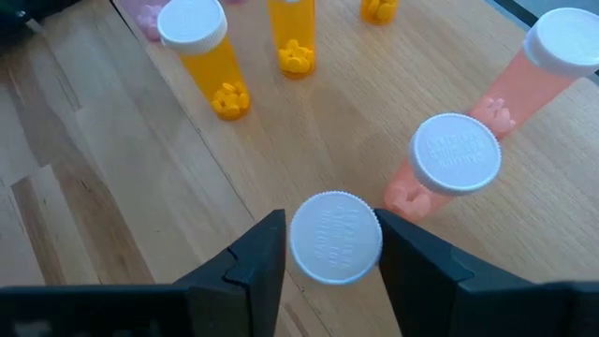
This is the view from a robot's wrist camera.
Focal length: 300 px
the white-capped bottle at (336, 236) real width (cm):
2.6
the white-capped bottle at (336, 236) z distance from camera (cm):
8.5
